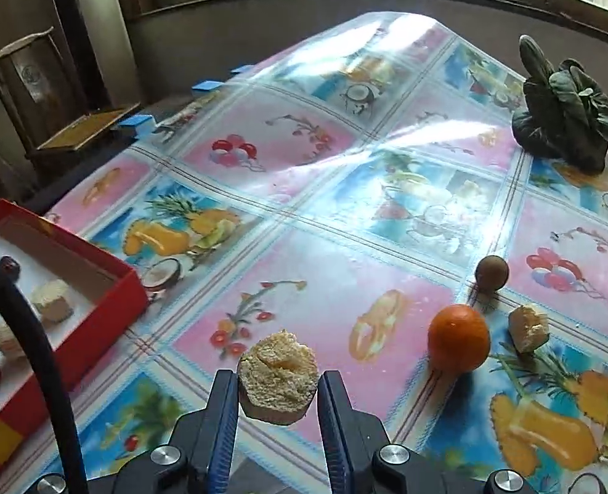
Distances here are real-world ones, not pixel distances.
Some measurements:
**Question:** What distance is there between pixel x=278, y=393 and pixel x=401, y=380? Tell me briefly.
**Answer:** About 9.2 centimeters.

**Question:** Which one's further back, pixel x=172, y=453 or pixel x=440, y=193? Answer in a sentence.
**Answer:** It's pixel x=440, y=193.

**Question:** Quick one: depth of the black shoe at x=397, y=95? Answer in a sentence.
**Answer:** There isn't a black shoe in this view.

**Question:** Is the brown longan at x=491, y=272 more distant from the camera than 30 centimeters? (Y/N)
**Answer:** N

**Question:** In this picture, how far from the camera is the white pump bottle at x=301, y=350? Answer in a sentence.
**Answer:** This photo doesn't show any white pump bottle.

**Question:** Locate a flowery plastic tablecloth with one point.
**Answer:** x=330, y=230

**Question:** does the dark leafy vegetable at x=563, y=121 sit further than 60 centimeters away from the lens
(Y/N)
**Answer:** N

